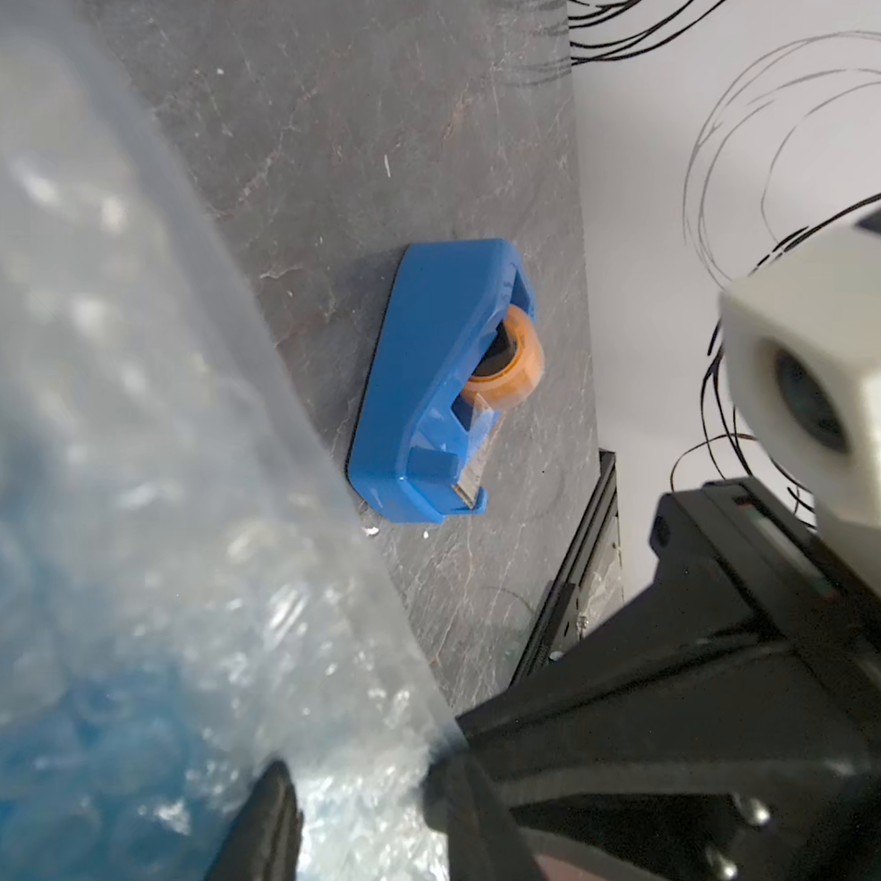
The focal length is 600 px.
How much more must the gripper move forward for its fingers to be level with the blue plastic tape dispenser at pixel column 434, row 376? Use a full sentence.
The axial distance from the jaws to the blue plastic tape dispenser at pixel column 434, row 376 is 16.6 cm.
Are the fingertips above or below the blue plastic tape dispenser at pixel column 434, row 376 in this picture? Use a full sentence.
The fingertips appear below the blue plastic tape dispenser at pixel column 434, row 376 in the picture.
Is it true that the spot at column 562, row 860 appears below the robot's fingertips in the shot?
Yes.
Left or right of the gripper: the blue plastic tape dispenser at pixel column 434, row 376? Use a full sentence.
Relative to the gripper, the blue plastic tape dispenser at pixel column 434, row 376 is on the right.
